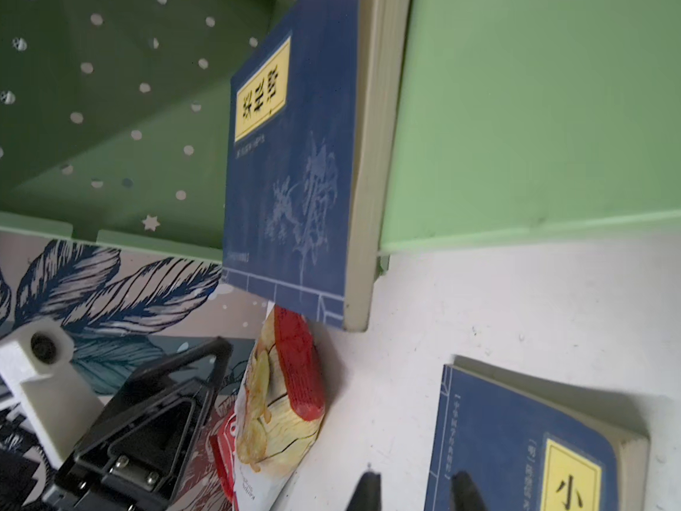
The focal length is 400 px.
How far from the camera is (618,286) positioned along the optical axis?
16.7 cm

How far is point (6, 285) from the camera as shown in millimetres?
583

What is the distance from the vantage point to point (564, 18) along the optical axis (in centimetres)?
7.7

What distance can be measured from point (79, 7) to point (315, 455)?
1.275ft

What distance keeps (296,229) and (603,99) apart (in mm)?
121

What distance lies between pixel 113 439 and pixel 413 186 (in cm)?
25.5

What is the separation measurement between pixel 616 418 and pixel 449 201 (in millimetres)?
139

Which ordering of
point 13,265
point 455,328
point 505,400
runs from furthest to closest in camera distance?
point 13,265 → point 455,328 → point 505,400

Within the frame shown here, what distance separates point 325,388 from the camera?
42.6 cm

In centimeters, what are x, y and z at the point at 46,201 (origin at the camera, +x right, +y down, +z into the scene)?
(-16.4, -2.9, 26.6)

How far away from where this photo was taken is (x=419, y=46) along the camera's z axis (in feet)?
0.408

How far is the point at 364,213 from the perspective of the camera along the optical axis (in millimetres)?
126

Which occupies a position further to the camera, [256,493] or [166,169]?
[256,493]

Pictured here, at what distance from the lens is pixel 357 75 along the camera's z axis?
0.424ft

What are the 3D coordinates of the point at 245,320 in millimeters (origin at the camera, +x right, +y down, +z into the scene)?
(-149, 102, 700)

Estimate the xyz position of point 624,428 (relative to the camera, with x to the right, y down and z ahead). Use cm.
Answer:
(12.4, 7.1, 15.3)

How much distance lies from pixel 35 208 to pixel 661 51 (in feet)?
0.992

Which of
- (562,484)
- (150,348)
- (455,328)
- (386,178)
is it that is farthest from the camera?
(150,348)

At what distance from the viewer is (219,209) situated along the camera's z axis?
306 mm

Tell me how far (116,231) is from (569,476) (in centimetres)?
28.7

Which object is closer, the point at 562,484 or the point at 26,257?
the point at 562,484

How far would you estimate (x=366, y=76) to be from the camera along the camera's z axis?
0.128 metres

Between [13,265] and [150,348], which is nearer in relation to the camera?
[13,265]
